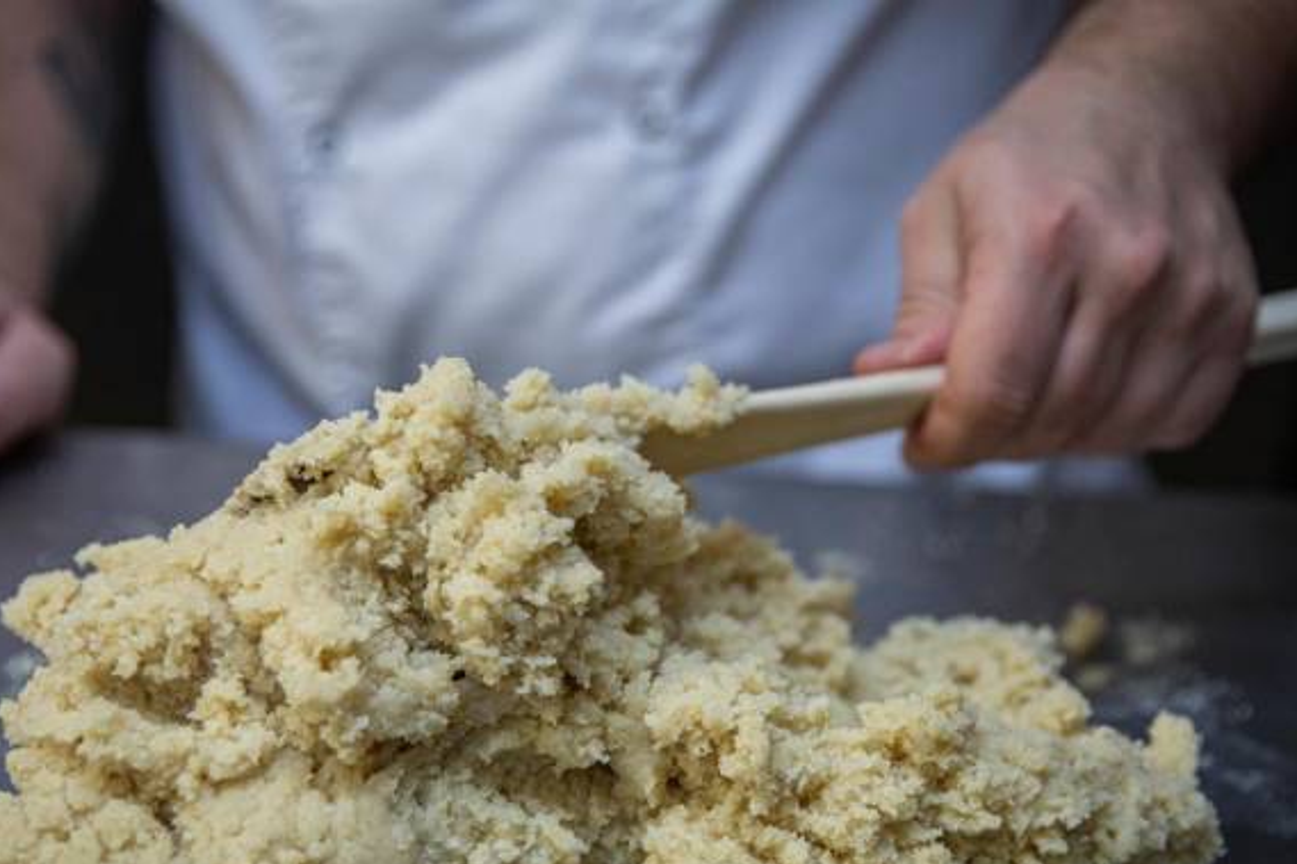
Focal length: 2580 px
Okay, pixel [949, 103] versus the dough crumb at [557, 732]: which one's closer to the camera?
dough crumb at [557, 732]
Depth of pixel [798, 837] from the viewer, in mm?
828
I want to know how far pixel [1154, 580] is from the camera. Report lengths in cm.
112.8
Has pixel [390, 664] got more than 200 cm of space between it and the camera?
No
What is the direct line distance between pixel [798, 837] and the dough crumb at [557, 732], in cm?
8.6
